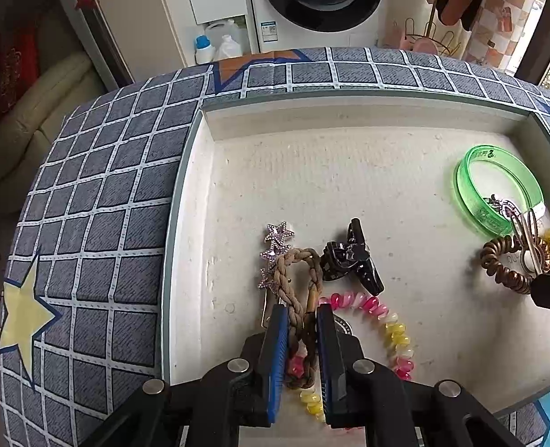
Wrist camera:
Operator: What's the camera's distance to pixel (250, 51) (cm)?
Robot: Around 115.1 centimeters.
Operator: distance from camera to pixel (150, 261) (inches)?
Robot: Around 6.7 inches.
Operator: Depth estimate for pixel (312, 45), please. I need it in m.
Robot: Around 1.083 meters.
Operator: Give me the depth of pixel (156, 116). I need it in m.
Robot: Around 0.244 meters.
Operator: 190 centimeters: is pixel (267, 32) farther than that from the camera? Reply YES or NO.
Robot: NO.
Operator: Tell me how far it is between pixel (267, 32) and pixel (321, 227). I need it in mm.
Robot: Around 1232 millimeters.
